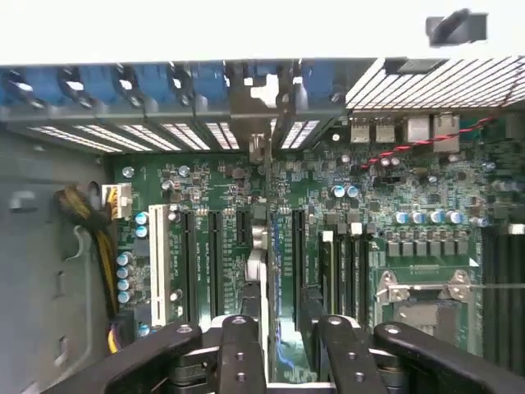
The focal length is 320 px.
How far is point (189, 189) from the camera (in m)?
0.24
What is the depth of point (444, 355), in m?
0.09
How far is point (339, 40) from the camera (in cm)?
9.1
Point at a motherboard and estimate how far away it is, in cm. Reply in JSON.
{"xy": [378, 226], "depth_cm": 24.2}
